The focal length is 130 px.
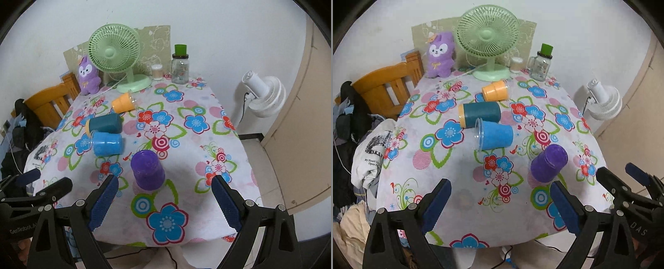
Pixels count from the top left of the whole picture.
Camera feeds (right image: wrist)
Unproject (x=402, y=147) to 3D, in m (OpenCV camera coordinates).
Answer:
(-0.281, 0.008, 0.288)

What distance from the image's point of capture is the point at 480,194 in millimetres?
254

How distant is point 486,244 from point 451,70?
0.696 metres

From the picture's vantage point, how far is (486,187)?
264 mm

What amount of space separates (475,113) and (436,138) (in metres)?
0.128

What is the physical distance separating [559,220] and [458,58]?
76.0 cm

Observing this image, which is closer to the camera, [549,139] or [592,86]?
[549,139]

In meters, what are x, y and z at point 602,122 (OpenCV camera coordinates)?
(1.158, -0.240, 1.078)

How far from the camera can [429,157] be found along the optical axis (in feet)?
0.935

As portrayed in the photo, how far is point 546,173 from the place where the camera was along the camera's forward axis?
247mm

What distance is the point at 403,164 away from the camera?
262 mm

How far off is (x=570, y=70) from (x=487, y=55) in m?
0.575

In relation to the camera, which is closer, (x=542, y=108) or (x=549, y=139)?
(x=549, y=139)

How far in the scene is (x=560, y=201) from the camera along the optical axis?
0.085 metres

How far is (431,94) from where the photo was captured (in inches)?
16.50

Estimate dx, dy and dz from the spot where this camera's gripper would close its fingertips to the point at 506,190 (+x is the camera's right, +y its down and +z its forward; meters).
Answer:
(0.016, 0.065, 0.135)

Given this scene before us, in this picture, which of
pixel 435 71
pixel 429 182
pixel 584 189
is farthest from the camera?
pixel 435 71

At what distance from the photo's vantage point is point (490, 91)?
1.212ft

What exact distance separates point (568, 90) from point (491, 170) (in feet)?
2.697

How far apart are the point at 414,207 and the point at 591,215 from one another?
0.119 metres

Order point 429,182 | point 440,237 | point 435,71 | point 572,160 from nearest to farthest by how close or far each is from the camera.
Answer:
point 440,237 → point 429,182 → point 572,160 → point 435,71

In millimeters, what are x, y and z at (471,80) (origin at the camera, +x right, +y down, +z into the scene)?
(-119, -268, 484)

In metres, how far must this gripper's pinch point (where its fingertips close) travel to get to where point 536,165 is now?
0.153

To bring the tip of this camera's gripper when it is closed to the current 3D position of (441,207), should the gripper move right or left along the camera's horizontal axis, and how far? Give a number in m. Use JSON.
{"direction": "left", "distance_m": 0.047}

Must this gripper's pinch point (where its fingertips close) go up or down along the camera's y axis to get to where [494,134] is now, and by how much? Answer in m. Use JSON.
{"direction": "up", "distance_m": 0.055}

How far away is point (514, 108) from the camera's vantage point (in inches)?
16.00

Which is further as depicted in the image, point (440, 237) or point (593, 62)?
point (593, 62)
